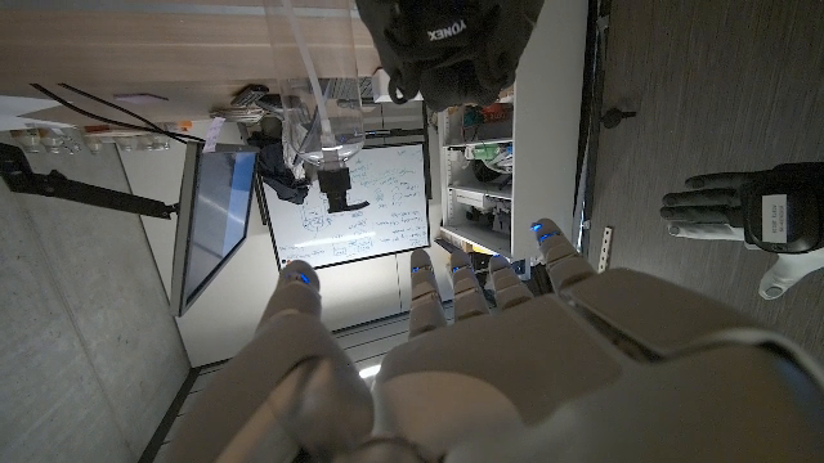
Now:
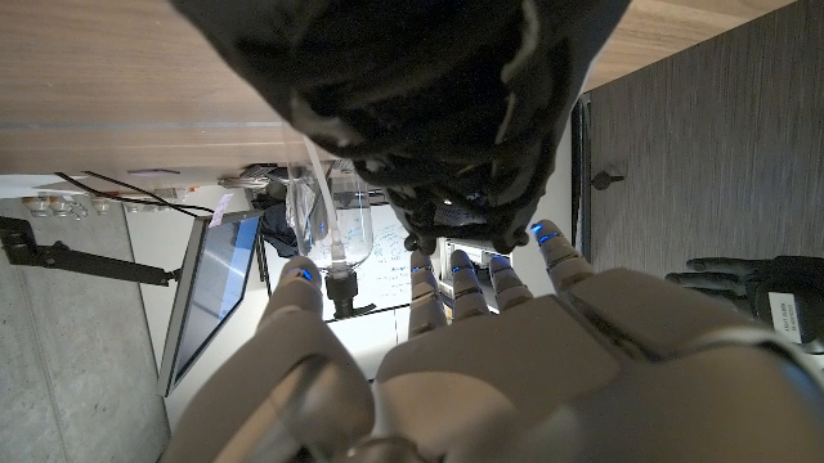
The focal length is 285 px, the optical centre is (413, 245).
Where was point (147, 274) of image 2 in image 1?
[147, 206]
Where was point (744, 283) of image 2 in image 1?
[740, 193]
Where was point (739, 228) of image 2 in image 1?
[749, 164]
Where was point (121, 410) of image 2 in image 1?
[142, 343]
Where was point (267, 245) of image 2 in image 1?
[266, 186]
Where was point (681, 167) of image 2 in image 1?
[698, 100]
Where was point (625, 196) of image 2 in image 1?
[634, 134]
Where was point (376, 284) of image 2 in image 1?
[377, 229]
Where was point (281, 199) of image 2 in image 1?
[277, 138]
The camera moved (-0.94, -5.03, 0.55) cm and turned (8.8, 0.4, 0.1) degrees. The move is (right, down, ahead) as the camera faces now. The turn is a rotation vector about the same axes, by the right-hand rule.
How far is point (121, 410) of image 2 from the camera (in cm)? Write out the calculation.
Same point in image 1: (142, 343)
Lens distortion: small, but non-square pixels can throw off triangulation
Depth by eye ≈ 166.3 cm
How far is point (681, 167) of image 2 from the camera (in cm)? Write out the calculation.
Same point in image 1: (698, 100)
Lens distortion: small, but non-square pixels can throw off triangulation
Depth by eye ≈ 119.0 cm
